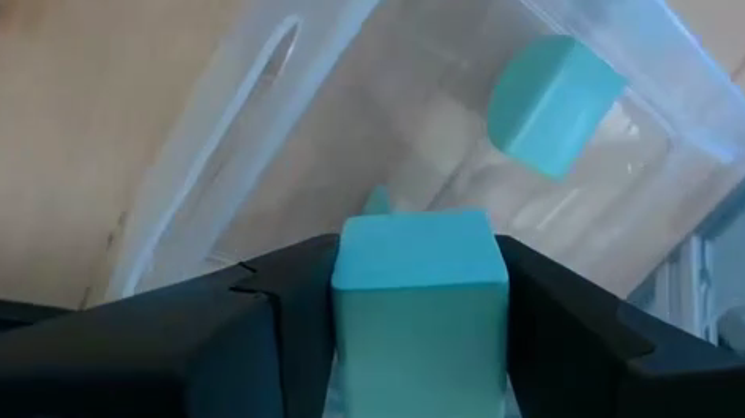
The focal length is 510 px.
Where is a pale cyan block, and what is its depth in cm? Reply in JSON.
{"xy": [419, 270], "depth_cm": 8.6}
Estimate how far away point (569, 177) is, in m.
0.193
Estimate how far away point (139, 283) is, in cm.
15.8
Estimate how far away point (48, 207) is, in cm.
13.6
